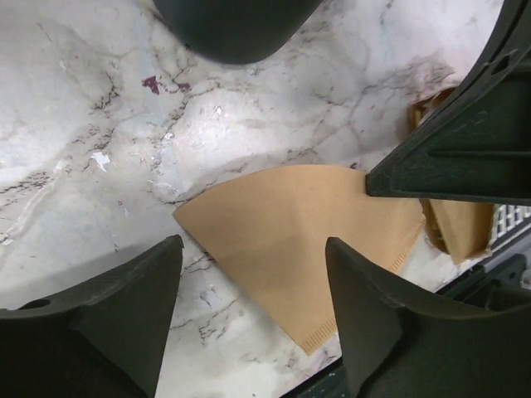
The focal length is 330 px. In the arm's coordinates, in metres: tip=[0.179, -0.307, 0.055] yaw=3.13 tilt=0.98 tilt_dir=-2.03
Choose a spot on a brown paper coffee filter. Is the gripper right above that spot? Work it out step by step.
Brown paper coffee filter: at (264, 223)
Where the gripper would land: (219, 235)
Error right in the picture: about 0.023 m
Error up in the picture: about 0.006 m
Picture right, in the arm's axes = (cos(yaw), sin(yaw)) = (cos(3.13), sin(3.13)) = (-1.000, 0.012)
Picture up, in the arm's axes = (-sin(yaw), cos(yaw)) = (-0.012, -1.000)
Move = error right * picture right + error up * picture up = 0.023 * (-1.000, 0.012) + 0.006 * (-0.012, -1.000) = (-0.023, -0.006) m
New position = tip + move = (0.179, -0.307) + (-0.023, -0.006) = (0.156, -0.313) m
Length of the move = sqrt((-0.023)^2 + (-0.006)^2) = 0.024 m
Lined up (within 0.02 m)? 0.024 >= 0.02, so no
